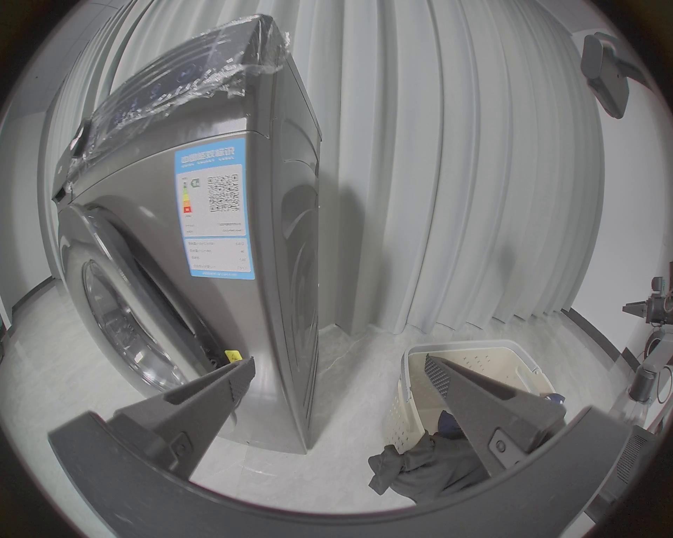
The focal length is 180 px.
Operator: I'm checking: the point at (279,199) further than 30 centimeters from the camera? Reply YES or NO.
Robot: NO.
